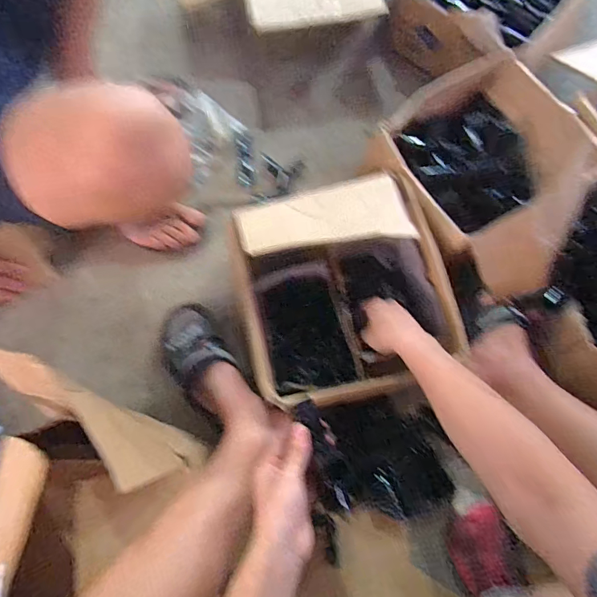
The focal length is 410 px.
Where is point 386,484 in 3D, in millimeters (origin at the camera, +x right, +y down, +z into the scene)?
(136, 288, 649)

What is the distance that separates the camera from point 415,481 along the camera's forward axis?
0.65 meters

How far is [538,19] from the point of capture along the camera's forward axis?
80.9cm

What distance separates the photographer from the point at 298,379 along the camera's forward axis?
2.133ft

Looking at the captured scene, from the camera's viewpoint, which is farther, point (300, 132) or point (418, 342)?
point (300, 132)

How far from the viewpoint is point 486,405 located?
0.45 m

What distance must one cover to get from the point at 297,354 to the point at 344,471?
19.9 centimetres

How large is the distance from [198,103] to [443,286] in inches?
24.13

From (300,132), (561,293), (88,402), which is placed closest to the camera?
(88,402)

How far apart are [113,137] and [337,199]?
37.5 cm

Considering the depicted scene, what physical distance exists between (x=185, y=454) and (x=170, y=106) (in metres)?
0.69

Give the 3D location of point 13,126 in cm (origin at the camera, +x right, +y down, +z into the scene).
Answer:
(-25.4, -15.4, 35.6)

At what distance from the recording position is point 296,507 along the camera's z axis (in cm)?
44.3

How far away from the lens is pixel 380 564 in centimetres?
61.9

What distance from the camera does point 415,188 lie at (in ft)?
2.21

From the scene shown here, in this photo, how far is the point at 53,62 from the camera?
2.237ft

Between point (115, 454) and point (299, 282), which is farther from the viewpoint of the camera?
point (299, 282)

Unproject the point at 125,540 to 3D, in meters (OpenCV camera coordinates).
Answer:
(-0.214, 0.298, 0.513)

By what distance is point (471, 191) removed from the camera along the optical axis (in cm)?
72.7

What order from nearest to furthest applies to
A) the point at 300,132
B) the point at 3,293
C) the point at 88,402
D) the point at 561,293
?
1. the point at 88,402
2. the point at 561,293
3. the point at 3,293
4. the point at 300,132

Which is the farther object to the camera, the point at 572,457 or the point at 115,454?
the point at 572,457

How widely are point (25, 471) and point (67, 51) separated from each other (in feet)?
2.20

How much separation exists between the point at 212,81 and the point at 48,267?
21.36 inches
